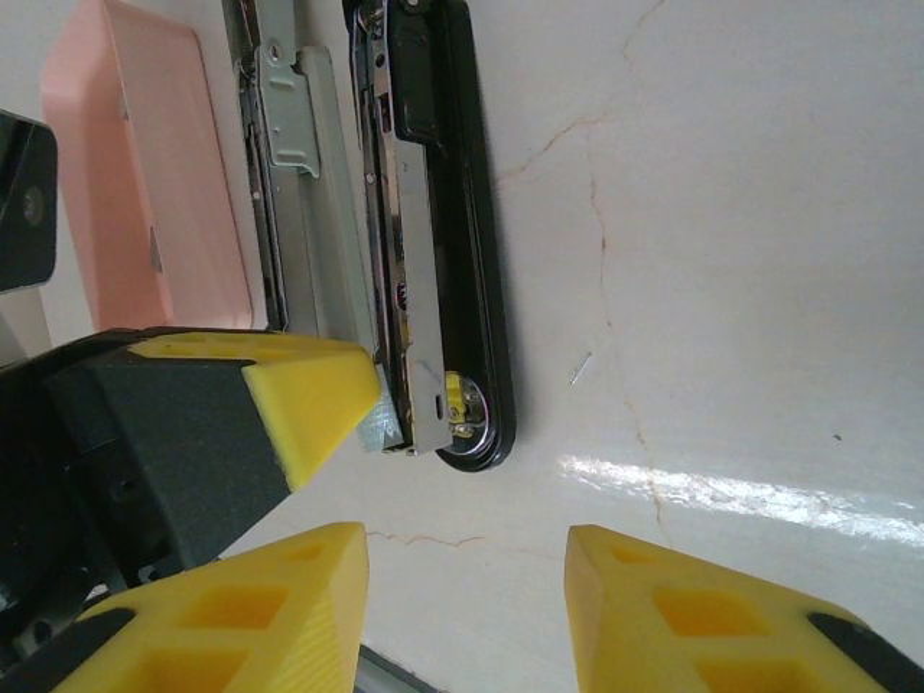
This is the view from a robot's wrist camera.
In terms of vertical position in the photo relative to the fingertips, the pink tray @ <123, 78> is further up.
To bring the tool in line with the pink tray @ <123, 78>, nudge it left.
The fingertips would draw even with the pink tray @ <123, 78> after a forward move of 21.2 cm.
